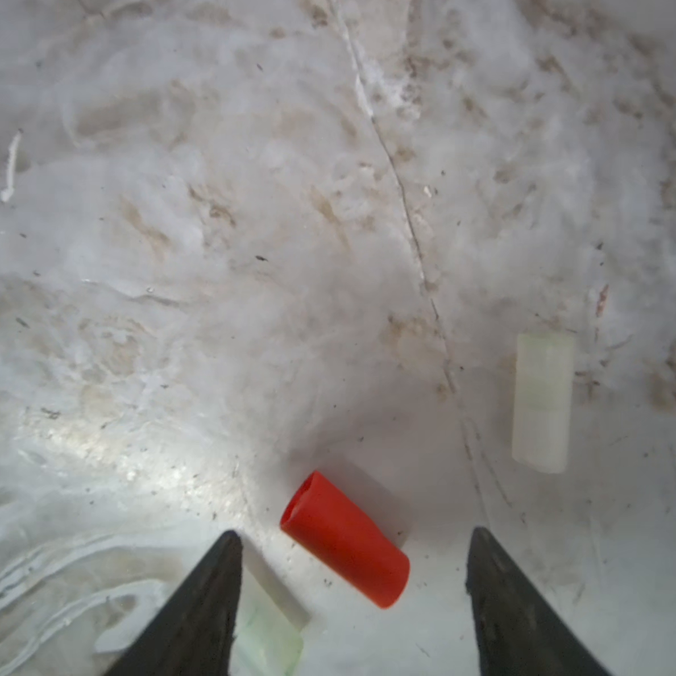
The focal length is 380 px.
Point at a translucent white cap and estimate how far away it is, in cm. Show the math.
Pixel: (542, 401)
Edges: (539, 471), (546, 331)
Size in pixels = √((546 - 539)² + (471 - 331)²) = 140 px
Physical size ≈ 4.2 cm
Distance = focal length · physical size / size in pixels = 380 · 4.2 / 140 = 11.4 cm
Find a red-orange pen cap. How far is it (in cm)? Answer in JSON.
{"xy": [344, 540], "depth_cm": 11.0}
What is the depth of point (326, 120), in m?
0.110
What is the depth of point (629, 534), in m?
0.124
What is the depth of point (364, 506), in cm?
12.1
